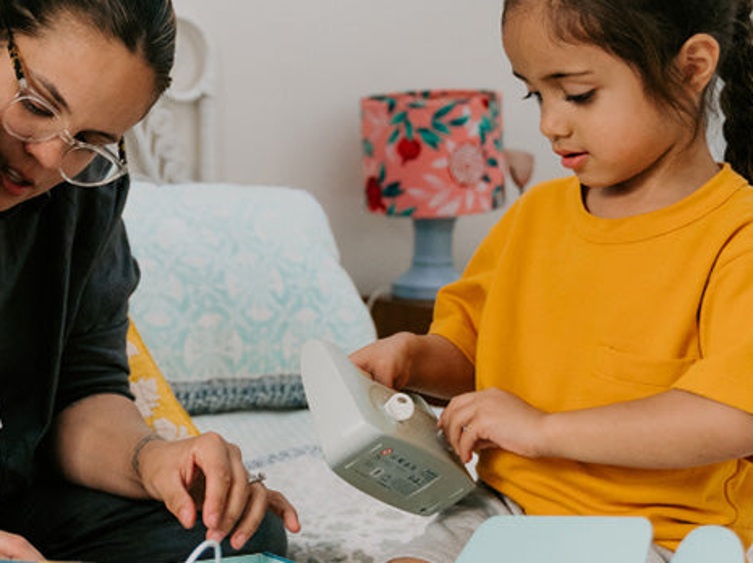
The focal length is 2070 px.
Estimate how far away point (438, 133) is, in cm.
300.5
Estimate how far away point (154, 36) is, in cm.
163.5
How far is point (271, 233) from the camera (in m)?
2.578
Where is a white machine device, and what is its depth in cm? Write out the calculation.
Pixel: (379, 436)
Endpoints: (300, 359), (452, 505)
Span in the image = sqrt((452 - 300)^2 + (505 - 359)^2) = 211 px
Real span: about 16.8 cm
Distance from the camera = focal length * real span / span in the image = 2070 * 16.8 / 211 = 164.8 cm
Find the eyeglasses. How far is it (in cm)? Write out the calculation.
Pixel: (47, 126)
Endpoints: (8, 55), (114, 182)
Span in the image = sqrt((114 - 8)^2 + (182 - 55)^2) = 165 px
Real span: about 12.9 cm
Distance from the camera = focal length * real span / span in the image = 2070 * 12.9 / 165 = 161.8 cm
